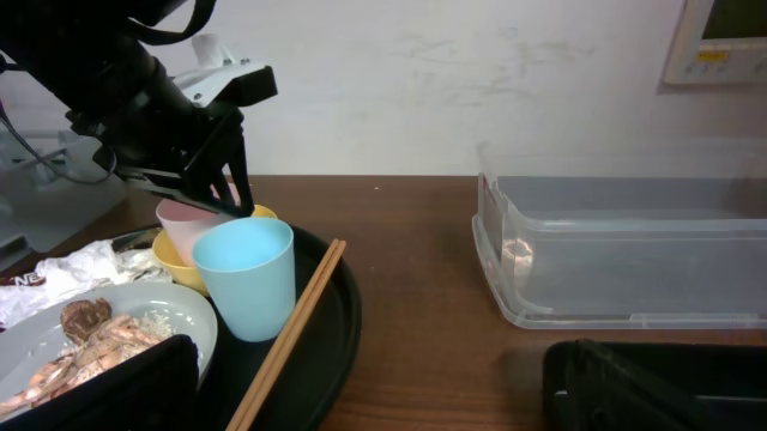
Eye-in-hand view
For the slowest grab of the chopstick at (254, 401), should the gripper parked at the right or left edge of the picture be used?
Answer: right
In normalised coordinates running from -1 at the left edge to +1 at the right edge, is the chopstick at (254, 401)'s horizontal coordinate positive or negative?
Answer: negative
